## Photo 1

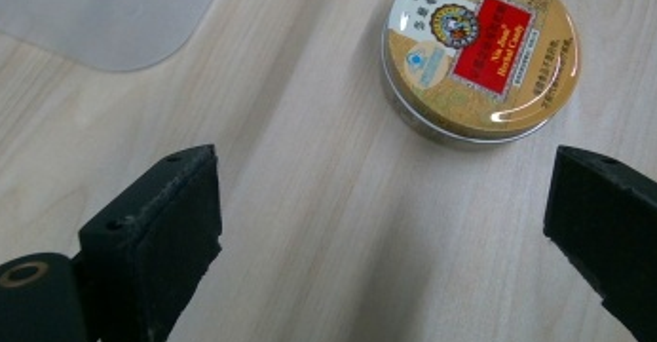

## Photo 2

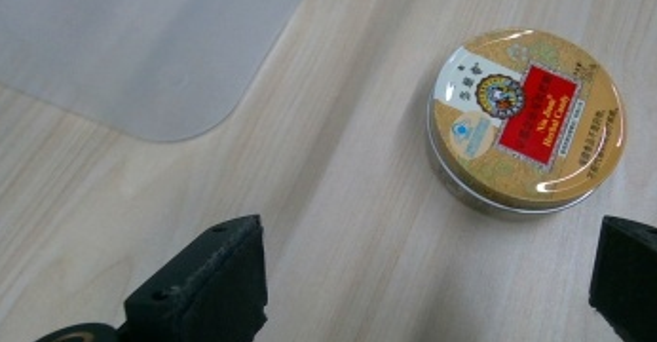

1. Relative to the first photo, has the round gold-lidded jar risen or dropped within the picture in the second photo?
dropped
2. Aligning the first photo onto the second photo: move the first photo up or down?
down
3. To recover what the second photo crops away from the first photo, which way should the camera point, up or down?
down
